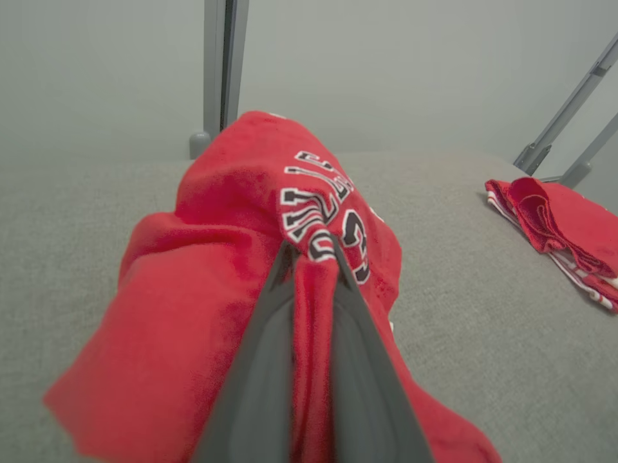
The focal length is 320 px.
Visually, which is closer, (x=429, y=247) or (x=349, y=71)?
(x=429, y=247)

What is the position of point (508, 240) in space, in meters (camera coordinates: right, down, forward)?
(0.213, 0.010, 0.328)

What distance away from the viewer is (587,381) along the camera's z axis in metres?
0.225

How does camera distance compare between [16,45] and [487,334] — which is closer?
[487,334]

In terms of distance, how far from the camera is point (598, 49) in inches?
32.83

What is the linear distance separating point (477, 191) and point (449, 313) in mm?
229

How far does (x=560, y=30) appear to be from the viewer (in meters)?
0.731

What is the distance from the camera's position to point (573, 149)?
1.031 m

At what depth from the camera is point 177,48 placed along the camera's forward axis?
471 mm

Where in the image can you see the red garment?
(214, 270)

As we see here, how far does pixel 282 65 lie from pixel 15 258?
49.7cm

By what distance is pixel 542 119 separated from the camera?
98.2 centimetres

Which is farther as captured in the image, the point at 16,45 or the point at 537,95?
the point at 537,95

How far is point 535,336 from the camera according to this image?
0.789 ft

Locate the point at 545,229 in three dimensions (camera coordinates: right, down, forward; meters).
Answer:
(0.253, -0.001, 0.325)

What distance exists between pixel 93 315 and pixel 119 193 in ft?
0.400

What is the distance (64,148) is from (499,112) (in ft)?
3.409

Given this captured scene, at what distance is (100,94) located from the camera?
1.561 feet
